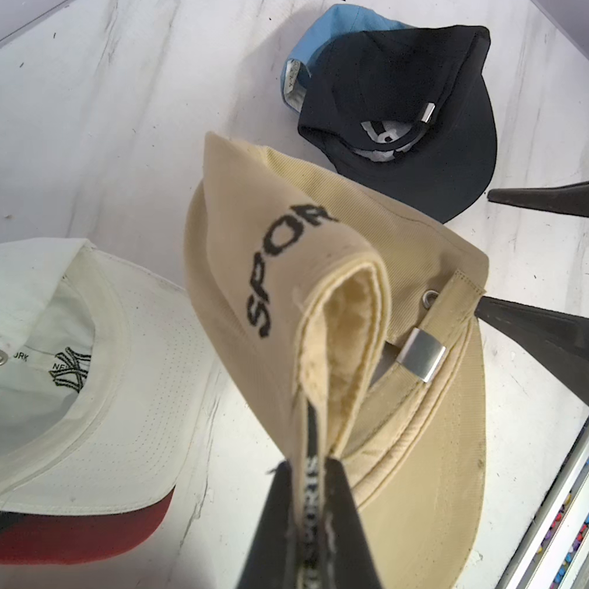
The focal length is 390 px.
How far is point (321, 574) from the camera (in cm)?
6.3
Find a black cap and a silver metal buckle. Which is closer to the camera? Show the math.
Black cap: at (399, 86), depth ≈ 44.8 cm
Silver metal buckle: at (422, 356), depth ≈ 20.1 cm
Depths: 20.1 < 44.8
Answer: silver metal buckle
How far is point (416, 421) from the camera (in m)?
0.194
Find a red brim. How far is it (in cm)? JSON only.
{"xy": [77, 539], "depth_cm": 25.6}
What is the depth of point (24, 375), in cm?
31.8
